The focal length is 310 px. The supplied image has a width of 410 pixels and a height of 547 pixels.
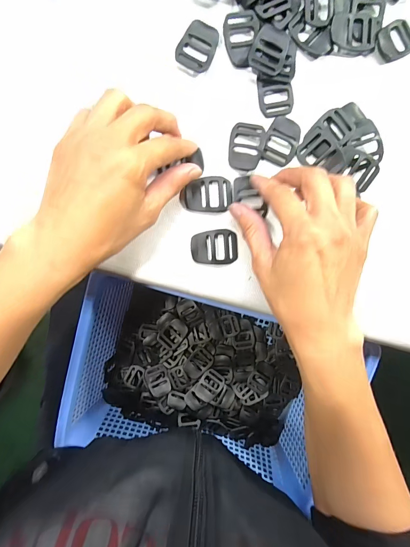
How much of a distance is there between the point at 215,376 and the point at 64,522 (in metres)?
0.238

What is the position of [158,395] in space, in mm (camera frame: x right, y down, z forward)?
(-58, 153, 385)

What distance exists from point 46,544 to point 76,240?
169 mm

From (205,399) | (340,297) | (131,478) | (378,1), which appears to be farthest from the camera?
(205,399)

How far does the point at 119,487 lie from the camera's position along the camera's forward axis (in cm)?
21.9

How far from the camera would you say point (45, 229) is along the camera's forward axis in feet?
0.617

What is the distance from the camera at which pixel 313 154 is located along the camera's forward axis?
10.17 inches

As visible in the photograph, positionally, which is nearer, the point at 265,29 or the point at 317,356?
the point at 317,356

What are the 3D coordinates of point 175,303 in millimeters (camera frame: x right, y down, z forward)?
(-37, 39, 392)

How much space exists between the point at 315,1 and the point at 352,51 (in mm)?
48

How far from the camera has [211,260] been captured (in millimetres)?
256

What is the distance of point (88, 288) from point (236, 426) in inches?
10.44

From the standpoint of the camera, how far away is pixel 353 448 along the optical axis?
8.79 inches

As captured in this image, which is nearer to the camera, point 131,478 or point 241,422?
point 131,478

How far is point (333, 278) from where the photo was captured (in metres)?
0.199

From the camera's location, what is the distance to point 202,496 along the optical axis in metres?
0.222

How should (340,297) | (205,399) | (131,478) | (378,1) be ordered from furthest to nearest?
(205,399)
(378,1)
(131,478)
(340,297)

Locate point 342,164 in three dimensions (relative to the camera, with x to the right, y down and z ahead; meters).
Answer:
(0.114, -0.090, 0.254)

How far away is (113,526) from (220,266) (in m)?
0.189

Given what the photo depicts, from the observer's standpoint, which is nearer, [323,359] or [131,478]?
[323,359]

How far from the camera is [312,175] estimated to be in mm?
211

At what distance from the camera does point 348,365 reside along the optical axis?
213 mm

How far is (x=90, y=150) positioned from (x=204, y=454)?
0.263 m
